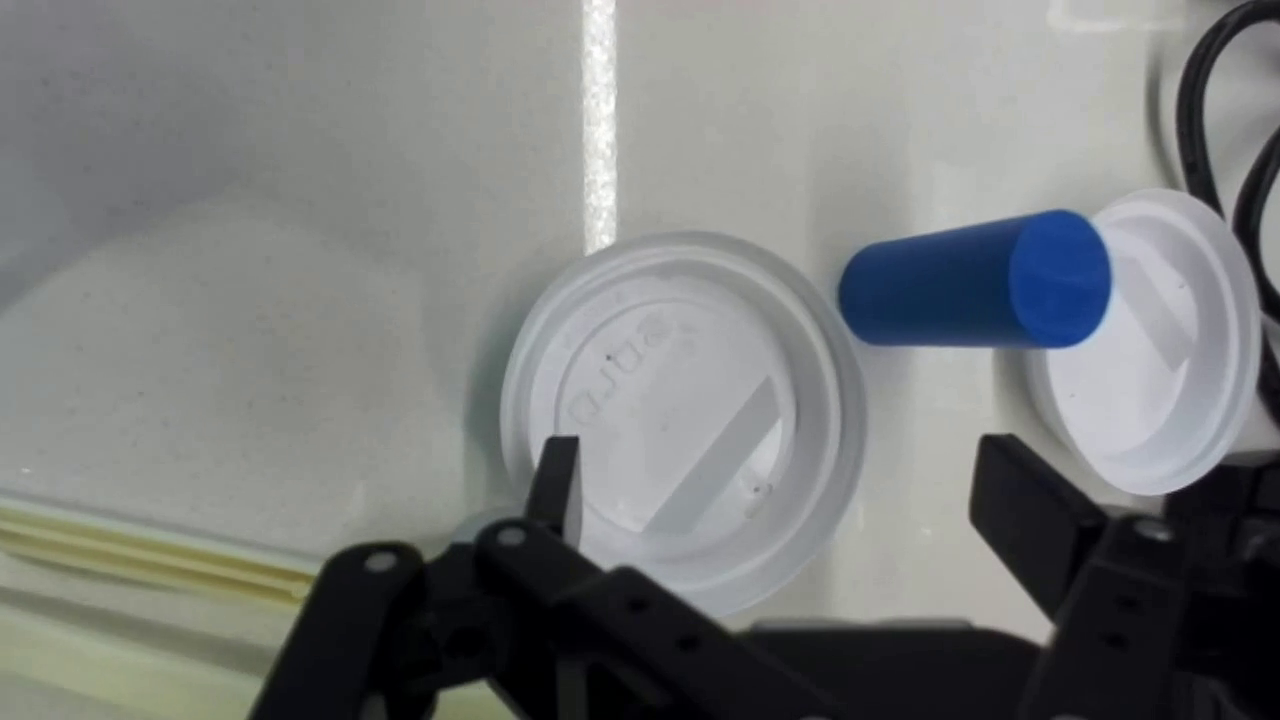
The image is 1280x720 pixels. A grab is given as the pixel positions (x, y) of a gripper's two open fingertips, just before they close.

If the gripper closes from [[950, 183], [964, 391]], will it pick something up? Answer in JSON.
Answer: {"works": true}

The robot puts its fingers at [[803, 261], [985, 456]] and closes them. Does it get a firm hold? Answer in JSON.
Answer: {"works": false, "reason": "slips"}

